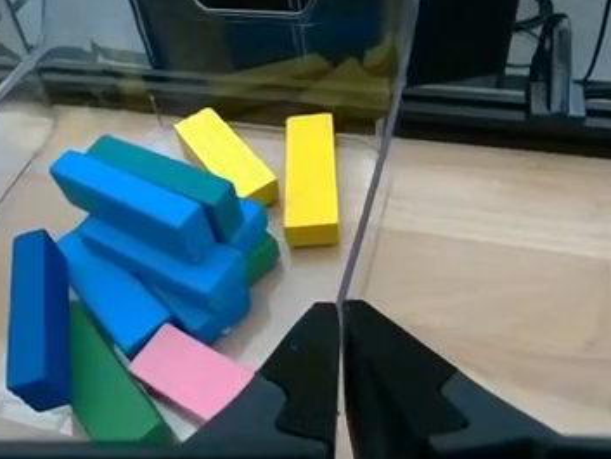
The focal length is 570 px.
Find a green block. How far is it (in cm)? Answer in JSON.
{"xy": [116, 414], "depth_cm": 20.2}
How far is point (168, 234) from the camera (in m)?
0.213
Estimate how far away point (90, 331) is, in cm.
22.6
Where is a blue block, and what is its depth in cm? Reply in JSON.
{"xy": [40, 371], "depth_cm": 19.3}
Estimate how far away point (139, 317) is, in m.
0.226
